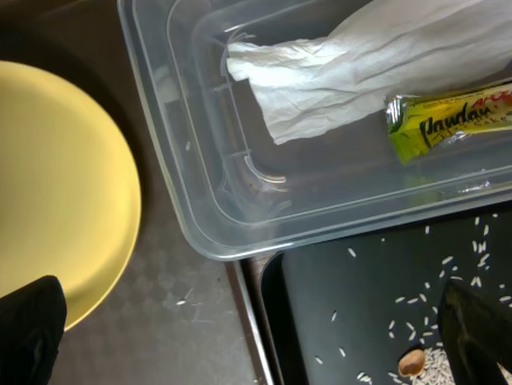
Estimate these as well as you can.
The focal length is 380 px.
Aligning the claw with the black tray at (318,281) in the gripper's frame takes 4.9 centimeters to the right and 10.6 centimeters down.
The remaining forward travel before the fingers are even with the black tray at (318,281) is 13.6 centimeters.
